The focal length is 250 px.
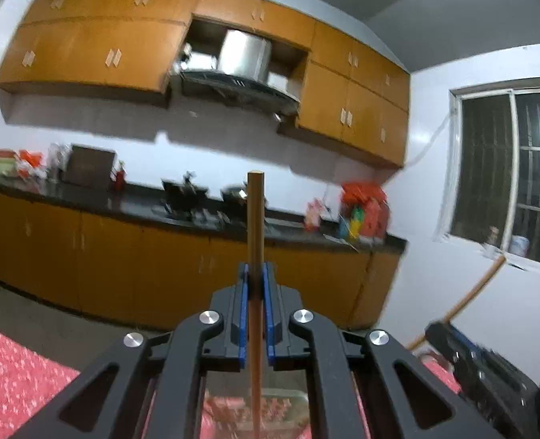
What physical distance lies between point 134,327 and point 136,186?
38.95 inches

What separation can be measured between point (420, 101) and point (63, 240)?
9.529 feet

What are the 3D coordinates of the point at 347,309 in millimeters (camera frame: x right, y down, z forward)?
(603, 688, 1738)

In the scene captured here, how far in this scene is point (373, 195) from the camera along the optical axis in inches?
78.79

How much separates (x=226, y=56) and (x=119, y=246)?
1376 millimetres

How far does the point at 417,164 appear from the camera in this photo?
5.914 ft

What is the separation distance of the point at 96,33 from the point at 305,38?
1.516 metres

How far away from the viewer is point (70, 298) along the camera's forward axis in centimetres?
107.8

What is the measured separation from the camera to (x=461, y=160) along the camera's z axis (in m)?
1.459

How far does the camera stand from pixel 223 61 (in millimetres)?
1372

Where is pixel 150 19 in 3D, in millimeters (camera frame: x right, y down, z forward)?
(-770, -1320, 1078)

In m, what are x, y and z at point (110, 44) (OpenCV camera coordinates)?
(-1.019, -1.128, 1.032)

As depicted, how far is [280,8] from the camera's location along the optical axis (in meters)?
1.333

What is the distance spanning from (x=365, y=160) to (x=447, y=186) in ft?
2.624

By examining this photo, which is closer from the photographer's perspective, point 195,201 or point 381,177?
point 195,201

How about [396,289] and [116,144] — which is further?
[396,289]

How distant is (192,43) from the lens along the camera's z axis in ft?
4.927

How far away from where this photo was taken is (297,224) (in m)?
2.031

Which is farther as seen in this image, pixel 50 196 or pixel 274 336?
pixel 50 196

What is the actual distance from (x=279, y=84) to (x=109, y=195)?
1.564 meters

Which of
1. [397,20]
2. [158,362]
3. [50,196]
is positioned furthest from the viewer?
[397,20]

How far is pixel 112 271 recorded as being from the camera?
115.0 cm

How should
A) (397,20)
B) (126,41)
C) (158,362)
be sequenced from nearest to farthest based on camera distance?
(158,362), (126,41), (397,20)
